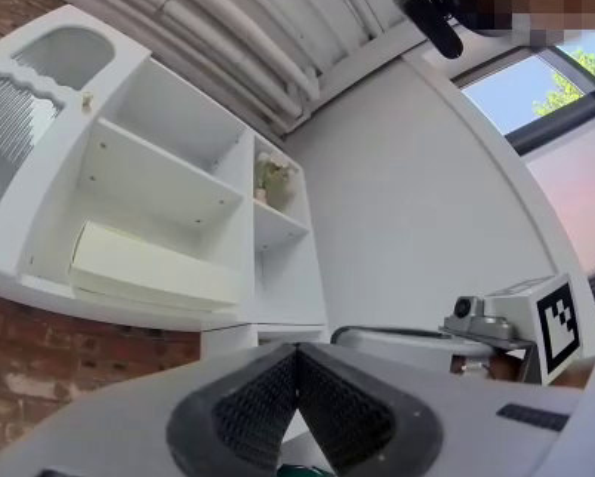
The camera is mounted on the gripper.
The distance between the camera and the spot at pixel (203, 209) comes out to six hundred seventeen millimetres.
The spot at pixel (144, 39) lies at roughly seven hundred ninety-seven millimetres from the camera.
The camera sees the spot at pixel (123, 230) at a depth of five hundred thirteen millimetres.
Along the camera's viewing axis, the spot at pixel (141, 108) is five hundred eighty-eight millimetres out.
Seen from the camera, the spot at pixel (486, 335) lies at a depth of one hundred twenty-five millimetres.
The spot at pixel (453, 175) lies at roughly eight hundred twenty-eight millimetres from the camera.
